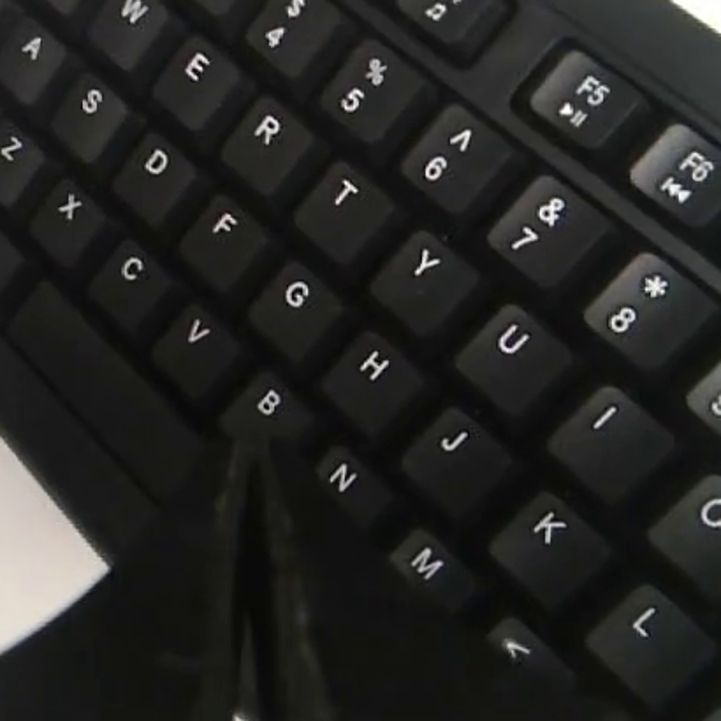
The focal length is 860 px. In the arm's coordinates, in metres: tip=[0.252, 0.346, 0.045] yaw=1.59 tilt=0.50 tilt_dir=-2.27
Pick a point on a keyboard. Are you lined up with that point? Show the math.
Keyboard: pixel (403, 199)
Where the gripper would land: (326, 487)
Error right in the image: about 0.012 m
Error up in the image: about 0.052 m
Image right, in the arm's axes = (cos(yaw), sin(yaw)) = (cos(1.59), sin(1.59)) = (-0.019, 1.000)
Image up, in the arm's axes = (-sin(yaw), cos(yaw)) = (-1.000, -0.019)
Move = error right * image right + error up * image up = 0.012 * (-0.019, 1.000) + 0.052 * (-1.000, -0.019) = (-0.052, 0.011) m
New position = tip + move = (0.252, 0.346) + (-0.052, 0.011) = (0.200, 0.357) m
Length of the move = sqrt((-0.052)^2 + 0.011^2) = 0.053 m
Lined up (within 0.02 m)? 0.053 >= 0.02, so no
